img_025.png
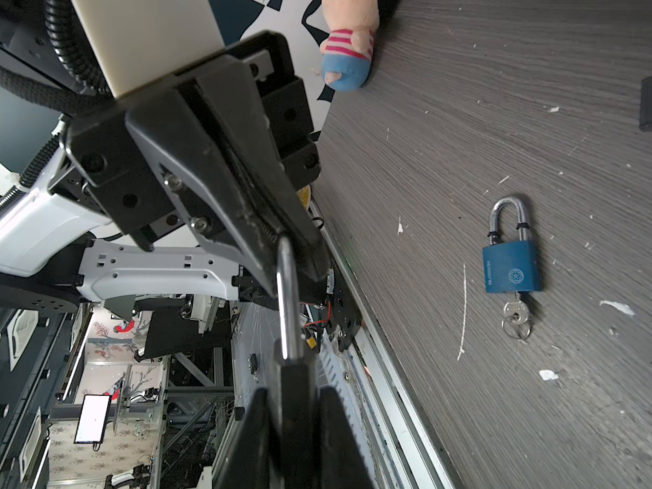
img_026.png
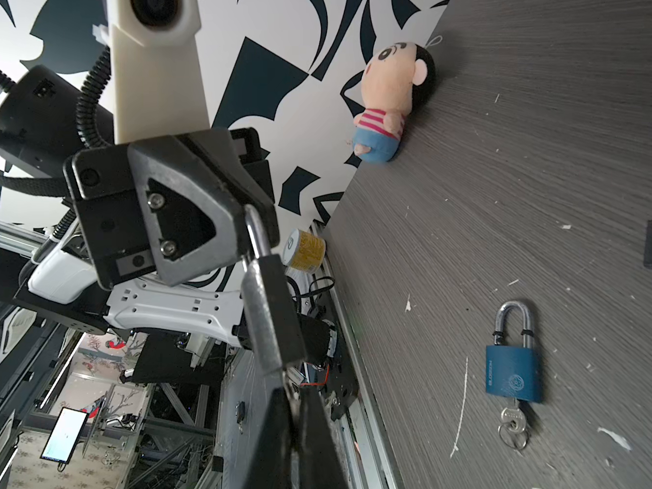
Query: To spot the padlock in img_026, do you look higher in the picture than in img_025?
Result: No.
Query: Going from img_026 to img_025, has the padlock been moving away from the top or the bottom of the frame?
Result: The bottom.
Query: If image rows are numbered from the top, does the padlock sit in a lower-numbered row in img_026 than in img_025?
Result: No.
